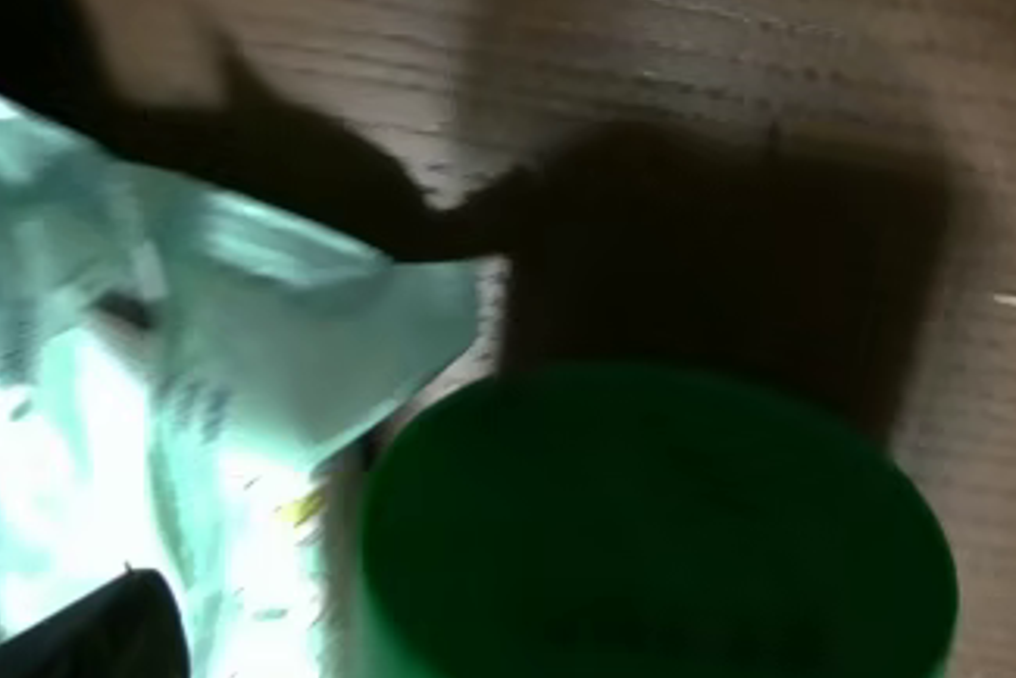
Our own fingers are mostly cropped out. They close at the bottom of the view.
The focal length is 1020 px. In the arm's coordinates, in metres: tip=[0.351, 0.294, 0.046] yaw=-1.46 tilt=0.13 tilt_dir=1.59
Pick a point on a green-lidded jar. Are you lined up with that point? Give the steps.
Green-lidded jar: pixel (654, 607)
Where the gripper would land: (632, 652)
Gap right in the picture ≈ 0.001 m
Gap up in the picture ≈ 0.001 m
Picture right, in the arm's axes = (cos(yaw), sin(yaw)) = (cos(-1.46), sin(-1.46)) = (0.111, -0.994)
Picture up, in the arm's axes = (-sin(yaw), cos(yaw)) = (0.994, 0.111)
Move = gap right * picture right + gap up * picture up = 0.001 * (0.111, -0.994) + 0.001 * (0.994, 0.111) = (0.001, -0.001) m
Target = tip + move = (0.351, 0.294) + (0.001, -0.001) = (0.352, 0.293) m
Length of the move = sqrt(0.001^2 + (-0.001)^2) = 0.001 m
Lined up (within 0.02 m)? 0.001 < 0.02, so yes
